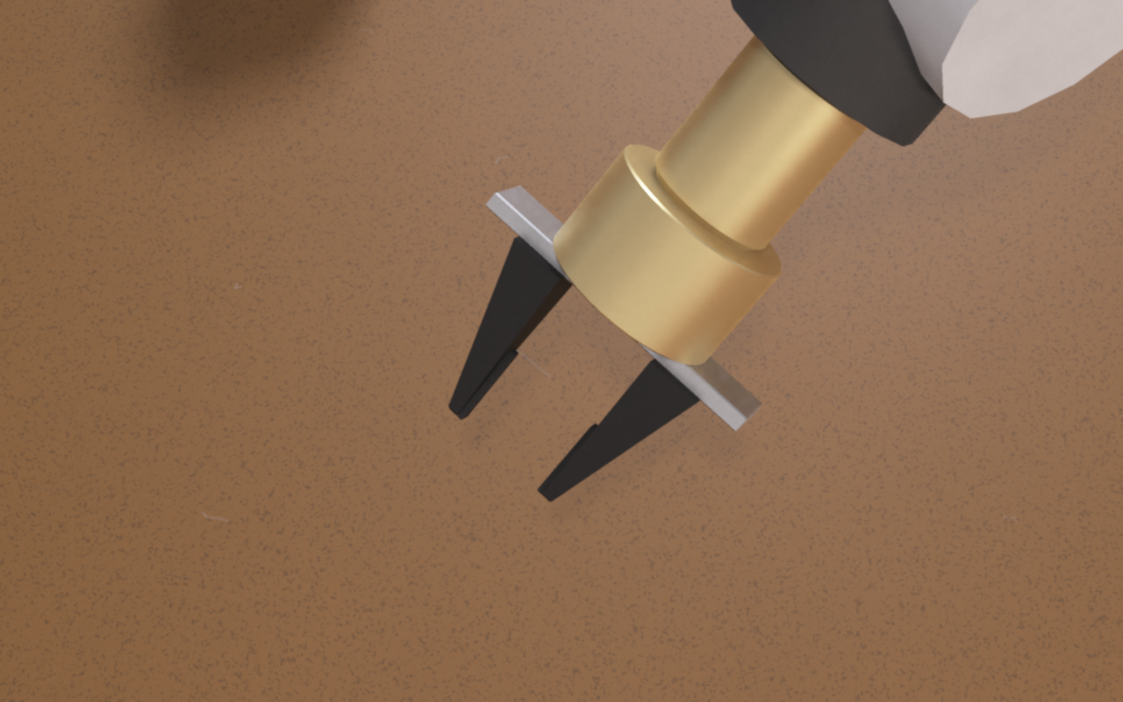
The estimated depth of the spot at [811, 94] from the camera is 21.6 inches.
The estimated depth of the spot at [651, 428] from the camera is 23.4 inches.
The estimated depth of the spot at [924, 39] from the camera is 20.3 inches.
